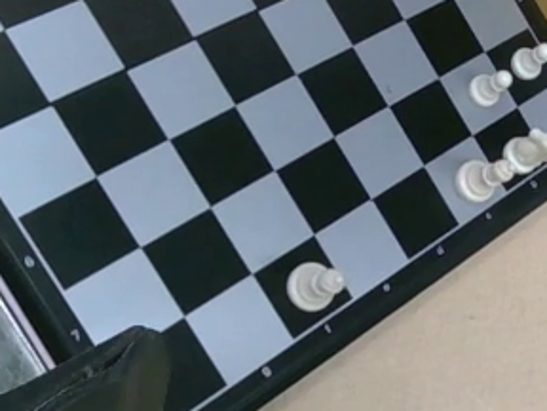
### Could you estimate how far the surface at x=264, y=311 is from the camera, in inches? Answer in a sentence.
Looking through the camera, the surface at x=264, y=311 is about 13 inches away.

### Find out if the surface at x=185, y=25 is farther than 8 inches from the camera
yes

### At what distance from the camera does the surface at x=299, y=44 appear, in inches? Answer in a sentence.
The surface at x=299, y=44 appears at a camera distance of 14 inches.

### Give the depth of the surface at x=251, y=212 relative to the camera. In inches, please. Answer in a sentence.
In camera coordinates, the surface at x=251, y=212 has a depth of 13 inches.

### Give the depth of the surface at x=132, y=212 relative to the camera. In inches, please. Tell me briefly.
The surface at x=132, y=212 is at a depth of 13 inches.

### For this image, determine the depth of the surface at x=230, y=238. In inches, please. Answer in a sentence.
The estimated depth of the surface at x=230, y=238 from the camera is 13 inches.

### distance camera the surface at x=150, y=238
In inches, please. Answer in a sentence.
Measured from the camera, the surface at x=150, y=238 is 13 inches away.

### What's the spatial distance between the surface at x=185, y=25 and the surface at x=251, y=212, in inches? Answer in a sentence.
In the real scene, the surface at x=185, y=25 and the surface at x=251, y=212 are separated by 3 inches, point to point.

